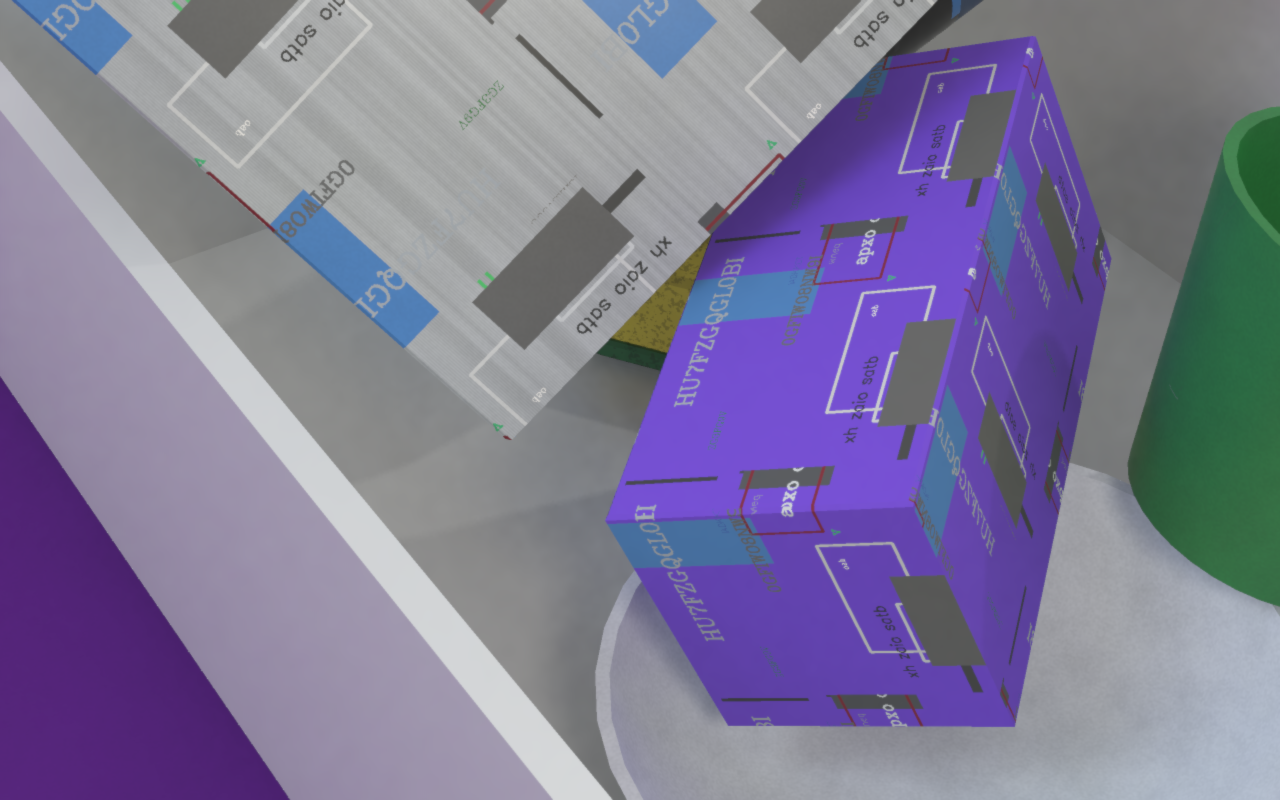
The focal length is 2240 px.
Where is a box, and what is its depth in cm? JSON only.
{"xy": [877, 406], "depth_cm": 42.3}
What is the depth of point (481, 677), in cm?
36.0
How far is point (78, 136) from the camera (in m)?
0.60
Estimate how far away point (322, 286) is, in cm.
63.6
